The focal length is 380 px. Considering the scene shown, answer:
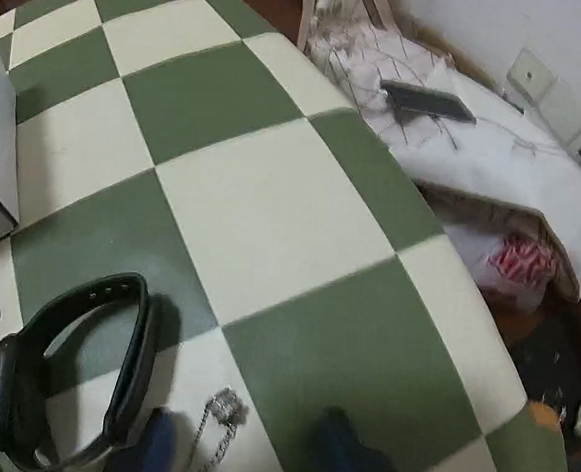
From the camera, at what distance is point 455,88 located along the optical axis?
1.945 feet

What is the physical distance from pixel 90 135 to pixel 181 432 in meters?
0.144

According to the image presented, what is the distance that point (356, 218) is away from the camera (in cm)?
15.4

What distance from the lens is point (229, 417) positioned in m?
0.113

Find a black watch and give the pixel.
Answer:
(64, 376)

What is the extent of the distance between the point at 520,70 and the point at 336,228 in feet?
2.138

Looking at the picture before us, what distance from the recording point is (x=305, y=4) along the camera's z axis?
0.580 meters

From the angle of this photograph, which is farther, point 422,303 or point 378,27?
point 378,27

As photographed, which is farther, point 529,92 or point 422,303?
point 529,92

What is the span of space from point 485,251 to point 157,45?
48.8 centimetres

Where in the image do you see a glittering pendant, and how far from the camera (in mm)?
[228,407], 115 mm

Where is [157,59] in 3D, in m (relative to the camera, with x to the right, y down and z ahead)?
(-0.072, -0.107, 0.198)

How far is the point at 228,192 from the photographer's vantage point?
15.4 centimetres

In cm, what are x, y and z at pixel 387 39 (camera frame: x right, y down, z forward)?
(18.6, -37.5, 63.7)

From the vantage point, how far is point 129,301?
12.9 cm

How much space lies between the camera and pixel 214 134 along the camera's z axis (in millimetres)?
170

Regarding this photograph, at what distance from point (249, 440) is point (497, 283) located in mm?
509

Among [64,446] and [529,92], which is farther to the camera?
[529,92]

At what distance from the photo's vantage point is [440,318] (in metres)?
0.137
